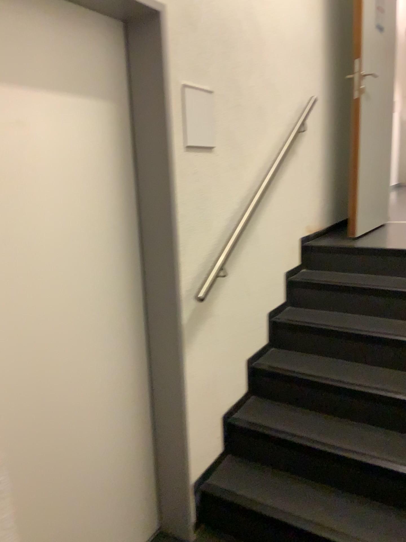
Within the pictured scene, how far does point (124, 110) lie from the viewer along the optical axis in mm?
1579

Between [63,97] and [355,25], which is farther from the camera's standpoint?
[355,25]

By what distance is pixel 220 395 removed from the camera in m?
2.09

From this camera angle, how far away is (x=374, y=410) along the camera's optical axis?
6.56 ft

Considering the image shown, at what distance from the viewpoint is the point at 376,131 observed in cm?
342

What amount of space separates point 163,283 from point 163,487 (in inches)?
34.5

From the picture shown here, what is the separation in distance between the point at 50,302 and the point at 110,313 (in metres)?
0.27

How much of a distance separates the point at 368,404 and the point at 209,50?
166cm

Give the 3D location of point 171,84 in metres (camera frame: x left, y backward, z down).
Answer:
(0.11, -1.57, -0.63)

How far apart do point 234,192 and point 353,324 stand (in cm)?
94

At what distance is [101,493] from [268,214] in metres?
1.54

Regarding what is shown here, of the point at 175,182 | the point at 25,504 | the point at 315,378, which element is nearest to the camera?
the point at 25,504

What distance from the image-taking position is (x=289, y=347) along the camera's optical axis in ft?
7.97

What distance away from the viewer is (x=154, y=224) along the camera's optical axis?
160 centimetres

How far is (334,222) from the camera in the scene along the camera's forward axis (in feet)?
11.2

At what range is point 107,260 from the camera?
1.57m

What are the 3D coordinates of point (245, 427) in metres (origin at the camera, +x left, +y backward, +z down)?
(-0.20, -2.05, 0.74)

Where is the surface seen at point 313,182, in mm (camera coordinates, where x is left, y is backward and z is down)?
(-758, -3068, -567)

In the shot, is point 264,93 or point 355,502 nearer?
point 355,502

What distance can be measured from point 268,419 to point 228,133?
1316 mm

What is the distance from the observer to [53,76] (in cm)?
130

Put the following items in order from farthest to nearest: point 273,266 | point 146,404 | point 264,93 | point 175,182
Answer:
1. point 273,266
2. point 264,93
3. point 146,404
4. point 175,182

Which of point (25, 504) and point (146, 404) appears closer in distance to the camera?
point (25, 504)
